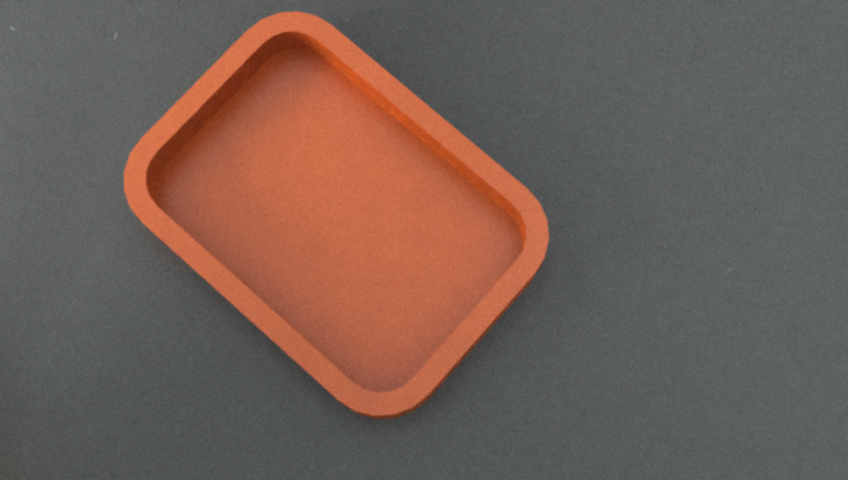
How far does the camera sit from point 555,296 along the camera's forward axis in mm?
352

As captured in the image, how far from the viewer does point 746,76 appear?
1.209 feet

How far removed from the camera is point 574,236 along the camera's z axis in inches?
14.04

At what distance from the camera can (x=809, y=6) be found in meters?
0.37

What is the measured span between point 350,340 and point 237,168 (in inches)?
2.70

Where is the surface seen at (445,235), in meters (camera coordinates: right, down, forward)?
(0.007, -0.001, 0.354)

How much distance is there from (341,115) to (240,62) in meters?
0.04

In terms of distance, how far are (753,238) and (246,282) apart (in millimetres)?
165

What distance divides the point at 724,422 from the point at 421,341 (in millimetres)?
99

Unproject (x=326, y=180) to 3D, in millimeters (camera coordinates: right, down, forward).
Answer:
(-32, -20, 358)

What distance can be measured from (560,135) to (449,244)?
5.3 cm

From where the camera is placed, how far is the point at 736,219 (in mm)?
357

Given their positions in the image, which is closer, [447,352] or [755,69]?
[447,352]

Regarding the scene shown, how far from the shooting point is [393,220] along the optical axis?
1.165 feet

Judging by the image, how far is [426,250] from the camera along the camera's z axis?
35.3 centimetres

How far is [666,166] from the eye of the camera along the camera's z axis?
36.2 cm

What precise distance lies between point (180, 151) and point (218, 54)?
3.7 cm

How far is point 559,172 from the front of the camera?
361 millimetres

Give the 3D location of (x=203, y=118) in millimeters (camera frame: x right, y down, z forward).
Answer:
(-72, -40, 358)

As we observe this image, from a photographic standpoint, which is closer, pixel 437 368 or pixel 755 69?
pixel 437 368
